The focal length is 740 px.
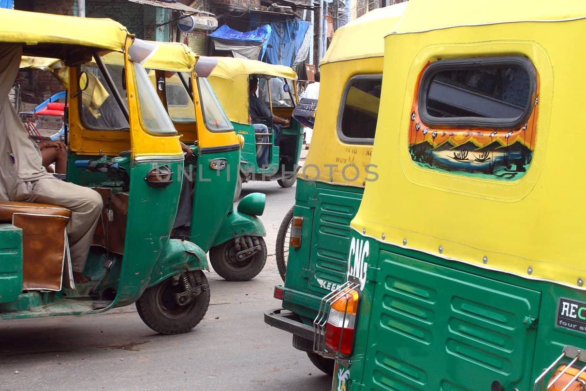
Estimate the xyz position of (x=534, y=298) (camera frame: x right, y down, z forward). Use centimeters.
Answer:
(81, 35, 254)

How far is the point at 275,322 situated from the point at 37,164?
6.90ft

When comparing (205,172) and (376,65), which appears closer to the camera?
(376,65)

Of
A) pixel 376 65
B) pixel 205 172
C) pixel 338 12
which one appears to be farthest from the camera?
pixel 338 12

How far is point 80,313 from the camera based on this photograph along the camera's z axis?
5170 mm

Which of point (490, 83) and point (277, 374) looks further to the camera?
point (277, 374)

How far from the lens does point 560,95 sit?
2.49 meters

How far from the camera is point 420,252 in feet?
9.90

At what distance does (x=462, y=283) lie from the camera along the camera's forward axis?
9.25ft

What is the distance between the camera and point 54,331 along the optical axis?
591 cm

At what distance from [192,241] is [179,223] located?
227 mm

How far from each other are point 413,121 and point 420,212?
0.39 m

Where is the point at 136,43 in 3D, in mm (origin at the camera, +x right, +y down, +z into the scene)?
(-1142, -1103, 5325)

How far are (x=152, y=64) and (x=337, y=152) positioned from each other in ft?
9.89

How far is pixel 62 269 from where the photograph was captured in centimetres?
519

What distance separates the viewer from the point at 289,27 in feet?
94.0

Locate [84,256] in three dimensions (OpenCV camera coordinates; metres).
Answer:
(-1.55, 0.45, 5.47)

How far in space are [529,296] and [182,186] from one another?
4.86 metres

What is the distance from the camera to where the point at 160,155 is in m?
5.41

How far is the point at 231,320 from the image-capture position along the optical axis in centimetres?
641

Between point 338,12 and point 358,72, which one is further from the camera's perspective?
point 338,12

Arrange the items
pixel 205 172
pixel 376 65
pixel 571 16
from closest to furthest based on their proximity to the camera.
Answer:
pixel 571 16 < pixel 376 65 < pixel 205 172

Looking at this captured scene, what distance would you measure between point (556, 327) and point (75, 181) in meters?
5.04
